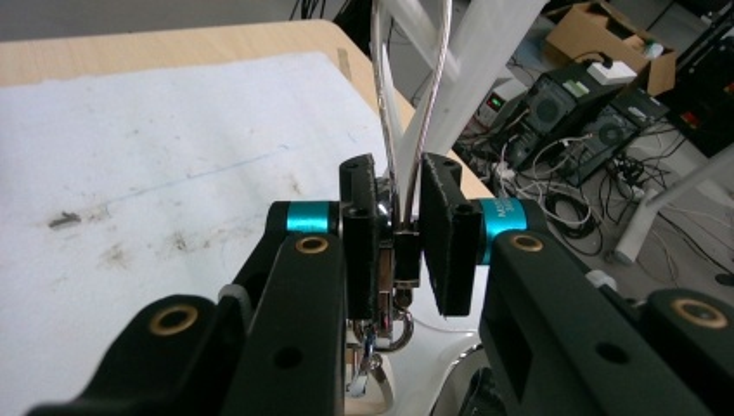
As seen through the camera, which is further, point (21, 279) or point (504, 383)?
point (21, 279)

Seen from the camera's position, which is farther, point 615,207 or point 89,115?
point 615,207

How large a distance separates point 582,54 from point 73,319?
2404mm

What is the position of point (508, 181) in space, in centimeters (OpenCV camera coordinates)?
(52.0, -10.1, 136.9)

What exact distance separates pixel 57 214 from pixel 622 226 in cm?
167.7

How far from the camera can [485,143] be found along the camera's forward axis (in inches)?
54.82

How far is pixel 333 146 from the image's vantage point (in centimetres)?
35.6

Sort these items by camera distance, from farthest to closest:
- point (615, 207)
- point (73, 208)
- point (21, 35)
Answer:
point (615, 207) > point (21, 35) > point (73, 208)

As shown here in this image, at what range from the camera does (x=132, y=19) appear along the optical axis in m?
1.35

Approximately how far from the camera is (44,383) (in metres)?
0.19

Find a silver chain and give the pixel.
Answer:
[430,104]

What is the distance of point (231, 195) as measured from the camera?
0.958ft

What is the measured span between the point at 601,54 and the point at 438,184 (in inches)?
67.70

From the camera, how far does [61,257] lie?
0.23 meters

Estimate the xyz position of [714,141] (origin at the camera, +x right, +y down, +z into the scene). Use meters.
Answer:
(1.880, -0.364, 2.013)

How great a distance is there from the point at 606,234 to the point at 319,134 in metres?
1.39

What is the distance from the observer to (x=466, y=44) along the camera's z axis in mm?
119

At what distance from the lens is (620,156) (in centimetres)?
161.3
